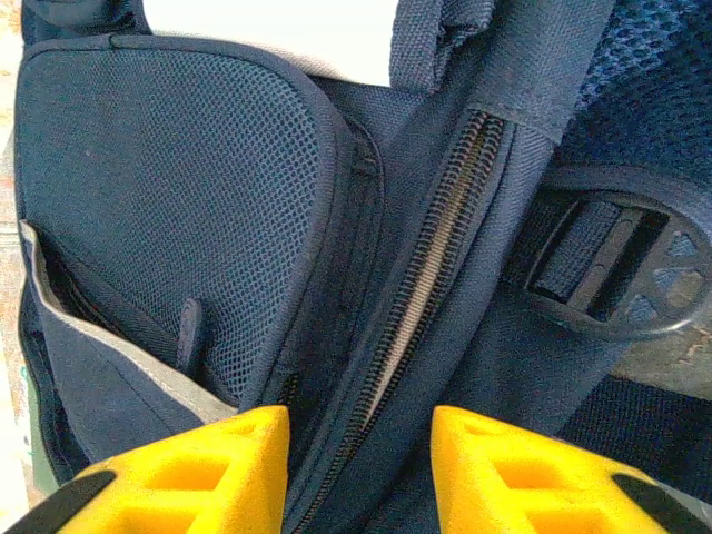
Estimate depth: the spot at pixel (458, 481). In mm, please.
71
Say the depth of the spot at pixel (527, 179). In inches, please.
3.9
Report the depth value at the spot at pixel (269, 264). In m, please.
0.116
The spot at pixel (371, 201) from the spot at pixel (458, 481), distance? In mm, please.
71
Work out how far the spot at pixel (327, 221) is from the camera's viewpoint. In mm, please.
108
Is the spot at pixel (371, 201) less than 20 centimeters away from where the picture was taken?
Yes.
